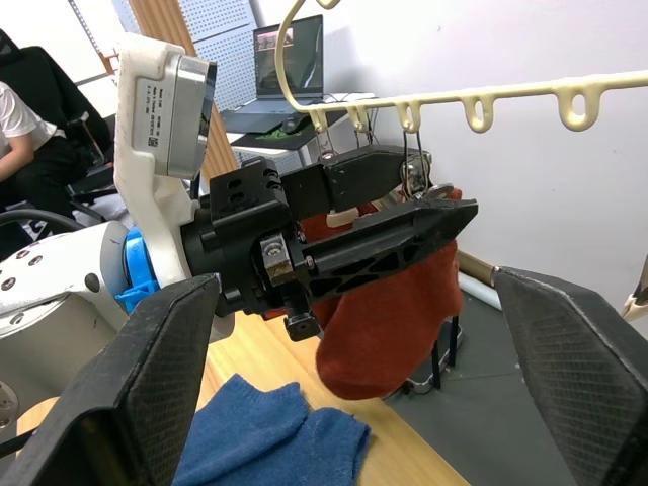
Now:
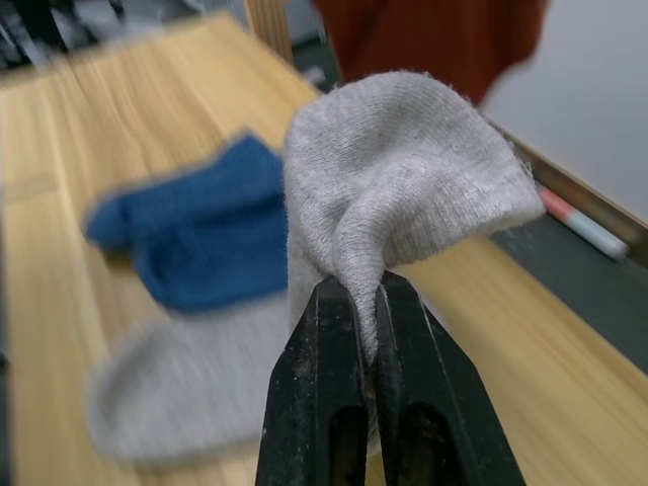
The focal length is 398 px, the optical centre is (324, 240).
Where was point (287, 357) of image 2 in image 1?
on the gripper
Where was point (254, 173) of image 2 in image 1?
[244, 420]
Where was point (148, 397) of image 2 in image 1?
out of view
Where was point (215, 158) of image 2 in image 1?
[209, 405]
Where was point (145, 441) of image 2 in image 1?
out of view
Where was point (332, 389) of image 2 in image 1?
on the gripper
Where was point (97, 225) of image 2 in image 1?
out of view
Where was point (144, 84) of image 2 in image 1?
hidden
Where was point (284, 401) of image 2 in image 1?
on the gripper
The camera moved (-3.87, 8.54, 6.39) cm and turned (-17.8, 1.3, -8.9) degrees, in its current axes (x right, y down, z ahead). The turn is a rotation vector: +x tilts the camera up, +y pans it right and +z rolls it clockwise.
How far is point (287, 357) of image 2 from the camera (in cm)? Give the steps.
In image 1: it moves with the camera, so can't triangulate
Estimated depth ≈ 6.8 cm
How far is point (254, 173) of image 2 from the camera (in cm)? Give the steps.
In image 1: (244, 420)
Lens distortion: small
Without the rotation = (244, 420) rotated by (17.8, -1.3, 8.9) degrees = (225, 273)
Shift in y = 273 - 173 = 100 px
Pixels from centre = 273 - 240 = 33 px
Depth = (focal length · move down - pixels from centre · move ahead) / shift = (398 · 8.54 - 33 · 6.39) / 100 = (3398.92 - 210.87) / 100 = 3188.05 / 100 = 31.9 cm
